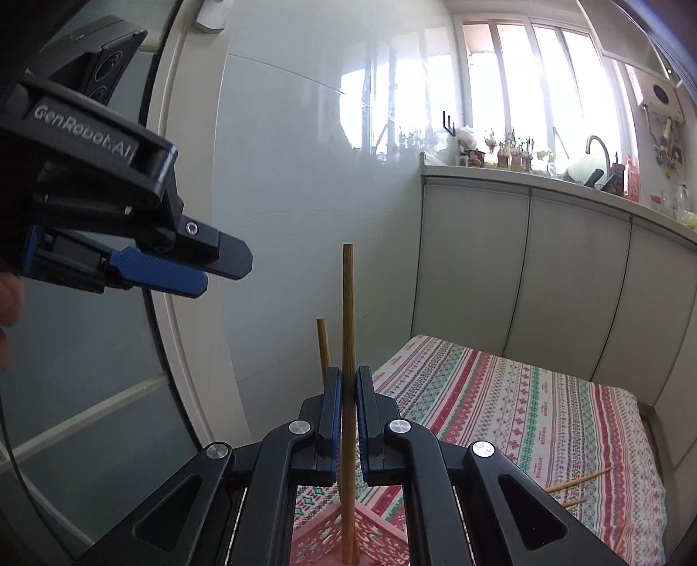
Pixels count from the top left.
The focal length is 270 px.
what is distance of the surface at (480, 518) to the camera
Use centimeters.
4.6 cm.
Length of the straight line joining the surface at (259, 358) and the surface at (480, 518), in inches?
20.1 in.
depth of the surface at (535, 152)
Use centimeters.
103.2 cm.
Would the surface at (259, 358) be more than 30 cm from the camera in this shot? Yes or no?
Yes.
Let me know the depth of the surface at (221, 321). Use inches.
11.1 in.
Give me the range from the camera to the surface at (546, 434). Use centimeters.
30.5 cm.
